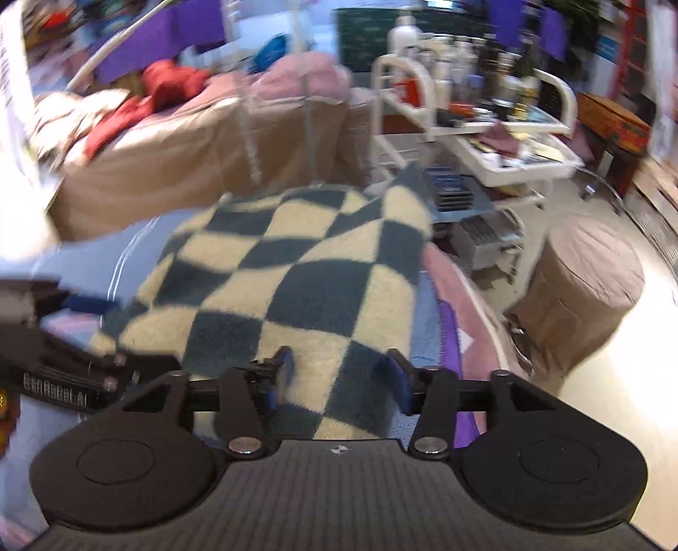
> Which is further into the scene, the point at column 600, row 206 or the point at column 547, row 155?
The point at column 600, row 206.
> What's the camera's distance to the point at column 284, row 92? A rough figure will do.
Close to 864 mm.
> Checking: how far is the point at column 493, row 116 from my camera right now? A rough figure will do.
Around 558 mm.
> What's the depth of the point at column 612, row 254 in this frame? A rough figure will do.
It's roughly 479 mm from the lens.
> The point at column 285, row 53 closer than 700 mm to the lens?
No
